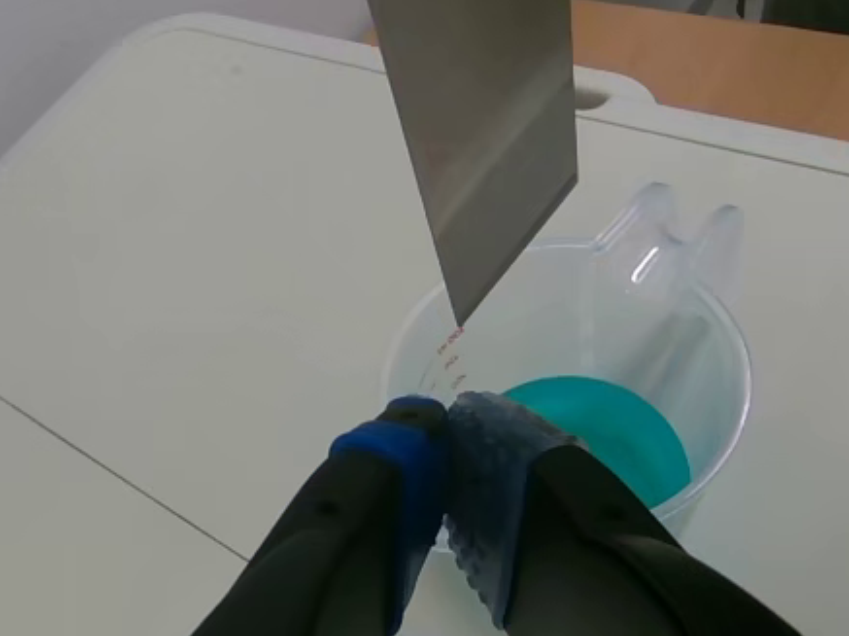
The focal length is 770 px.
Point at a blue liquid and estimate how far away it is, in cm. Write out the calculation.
Location: (618, 426)
Edge pixels: (550, 378), (687, 483)
Apparent span = √((687 − 550)² + (483 − 378)²) = 173 px
True span ≈ 5.9 cm
Distance = focal length × true span ÷ apparent span = 770 × 5.9 ÷ 173 = 26.3 cm
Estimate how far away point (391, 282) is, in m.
0.351
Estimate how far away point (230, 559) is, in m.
0.304
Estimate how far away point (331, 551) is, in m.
0.086
